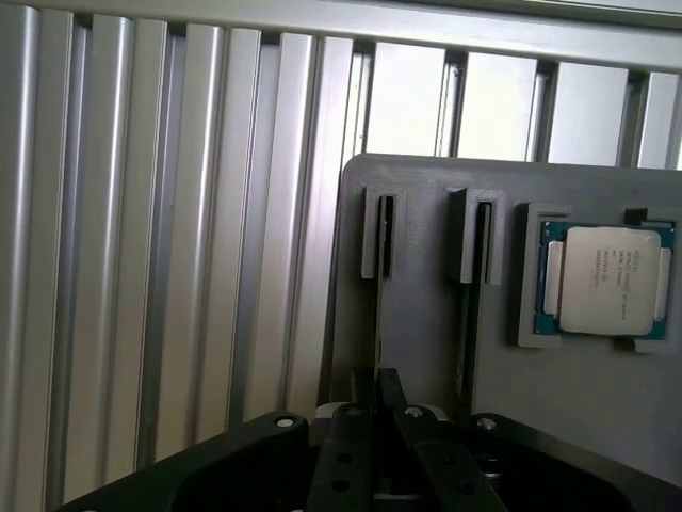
The camera sees the spot at pixel (18, 416) at a depth of 18.5 cm.
From where the picture was taken, the spot at pixel (314, 46) is about 18.0 cm away.
Relative to the camera, the spot at pixel (265, 113) sits at a depth of 18.3 cm.
The distance of the spot at pixel (459, 321) from the spot at pixel (256, 328) is about 8.8 cm.
The spot at pixel (46, 436) is at a depth of 18.5 cm.
